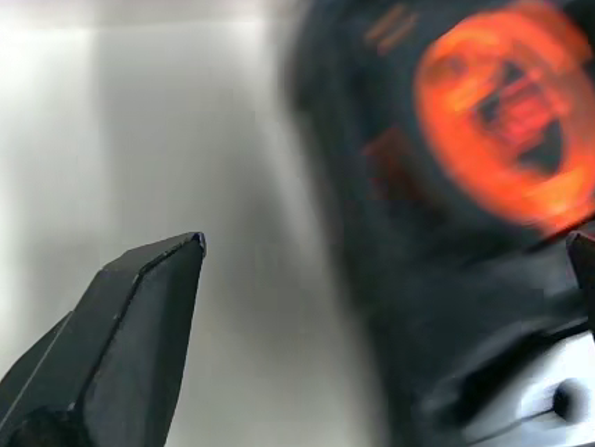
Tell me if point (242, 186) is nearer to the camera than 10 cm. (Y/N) N
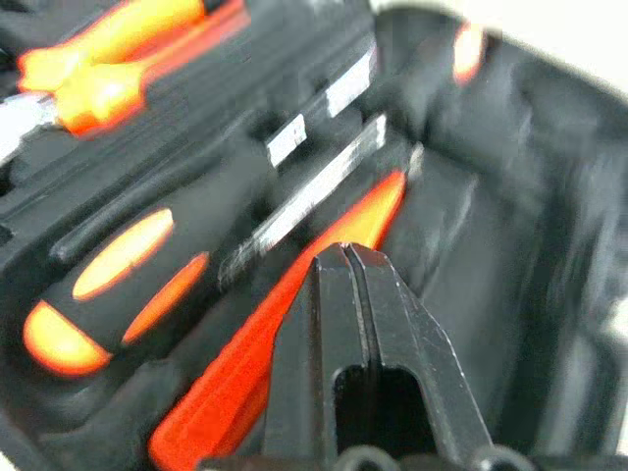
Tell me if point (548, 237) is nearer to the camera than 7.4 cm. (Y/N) N
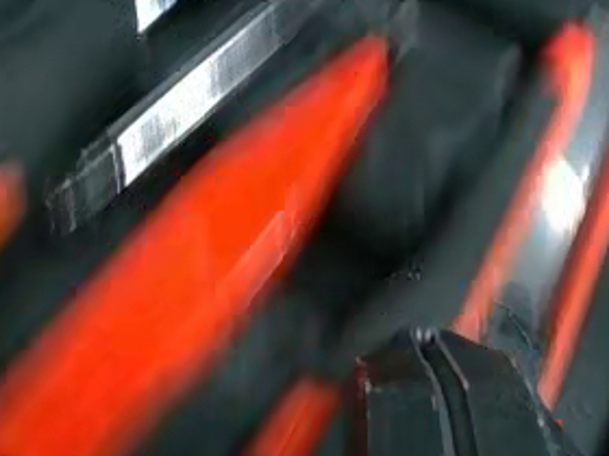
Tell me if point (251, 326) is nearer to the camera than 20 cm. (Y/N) Y
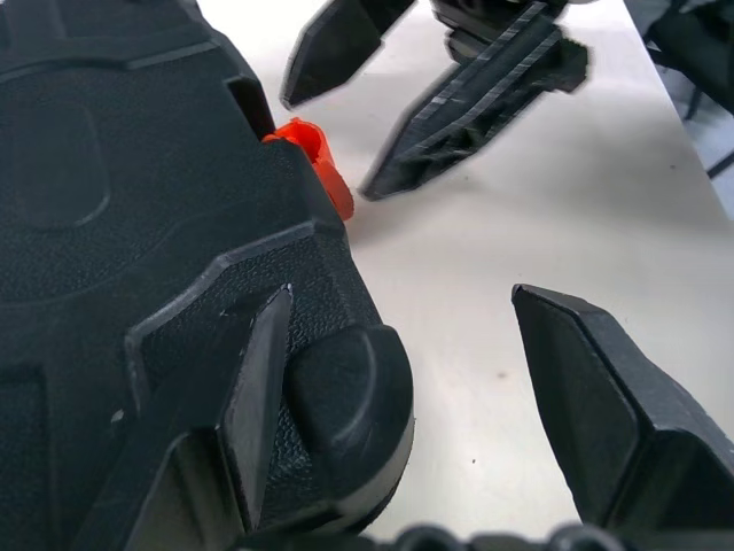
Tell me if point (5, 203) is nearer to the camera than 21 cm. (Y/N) Y
